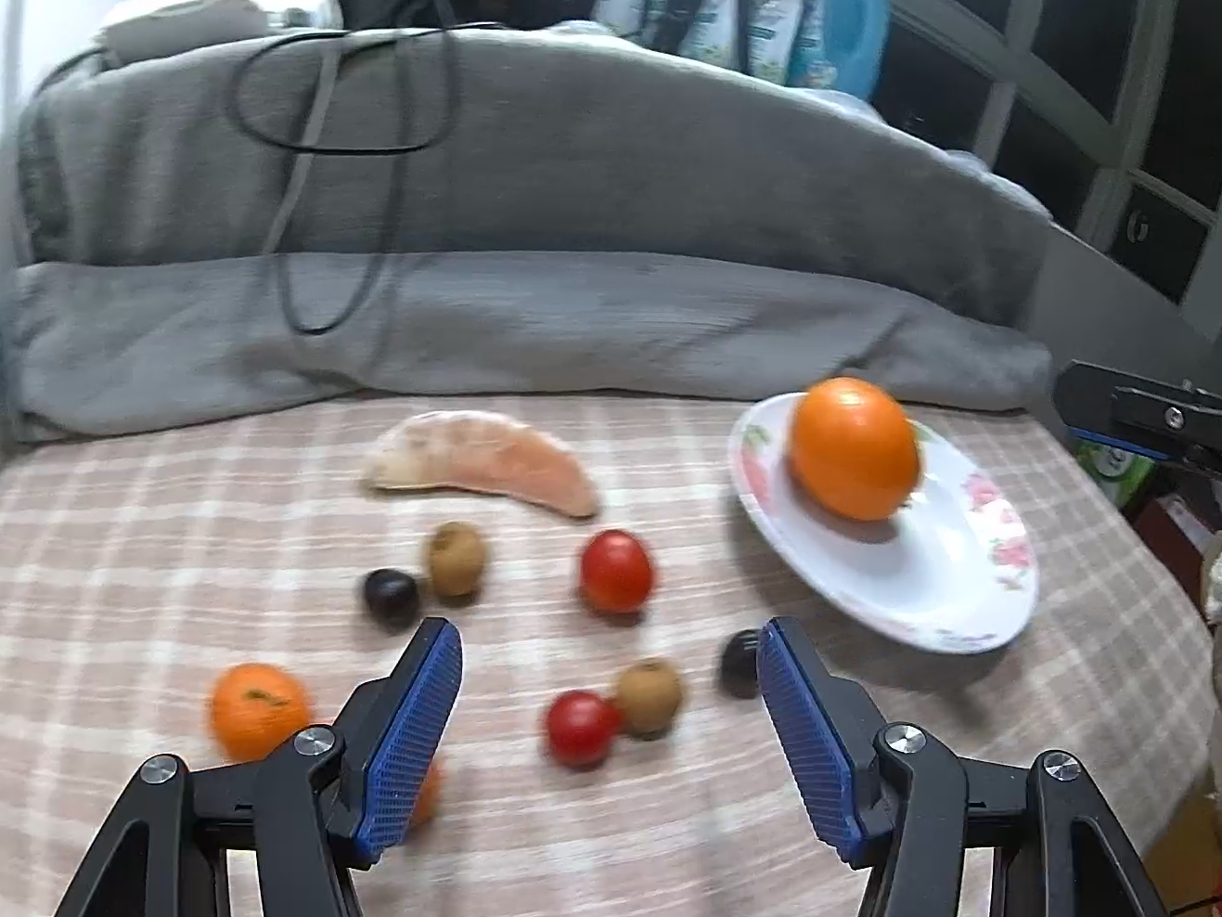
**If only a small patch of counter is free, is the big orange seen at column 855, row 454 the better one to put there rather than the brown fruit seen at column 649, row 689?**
no

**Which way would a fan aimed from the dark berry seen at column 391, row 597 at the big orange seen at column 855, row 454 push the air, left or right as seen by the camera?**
right

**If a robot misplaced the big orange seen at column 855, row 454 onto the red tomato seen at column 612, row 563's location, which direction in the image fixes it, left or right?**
right

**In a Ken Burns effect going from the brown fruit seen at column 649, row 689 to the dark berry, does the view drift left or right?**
left

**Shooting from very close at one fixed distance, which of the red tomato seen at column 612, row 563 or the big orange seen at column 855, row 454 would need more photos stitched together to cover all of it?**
the big orange

